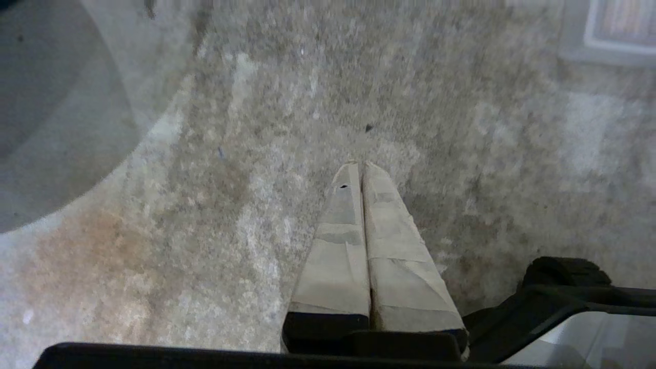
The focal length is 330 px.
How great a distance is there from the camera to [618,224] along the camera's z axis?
0.545 metres

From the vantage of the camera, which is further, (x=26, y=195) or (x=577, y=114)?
(x=26, y=195)

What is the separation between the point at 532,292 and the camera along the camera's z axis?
0.367 m

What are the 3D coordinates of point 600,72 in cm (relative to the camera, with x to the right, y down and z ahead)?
(44.6, -19.4, 53.3)

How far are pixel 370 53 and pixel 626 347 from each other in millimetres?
490

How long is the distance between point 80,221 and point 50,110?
0.652 feet

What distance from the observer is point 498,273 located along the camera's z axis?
55.7 centimetres

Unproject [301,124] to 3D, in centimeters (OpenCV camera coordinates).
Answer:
(-4.3, -11.0, 55.5)

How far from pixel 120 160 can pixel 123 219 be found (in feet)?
0.340

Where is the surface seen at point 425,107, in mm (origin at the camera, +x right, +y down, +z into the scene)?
(162, -138, 546)

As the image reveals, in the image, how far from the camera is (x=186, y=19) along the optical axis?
0.553m

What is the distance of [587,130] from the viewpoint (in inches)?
21.21

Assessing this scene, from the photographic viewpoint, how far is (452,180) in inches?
21.70

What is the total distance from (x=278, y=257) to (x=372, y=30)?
0.411 meters

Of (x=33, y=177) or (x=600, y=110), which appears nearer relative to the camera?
(x=600, y=110)

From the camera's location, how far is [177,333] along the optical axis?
58.4 cm

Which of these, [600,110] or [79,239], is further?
[79,239]

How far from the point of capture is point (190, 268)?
1.889 ft

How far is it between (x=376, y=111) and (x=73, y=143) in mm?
528

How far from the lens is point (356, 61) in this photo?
54.7cm

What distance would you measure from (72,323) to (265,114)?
510 millimetres
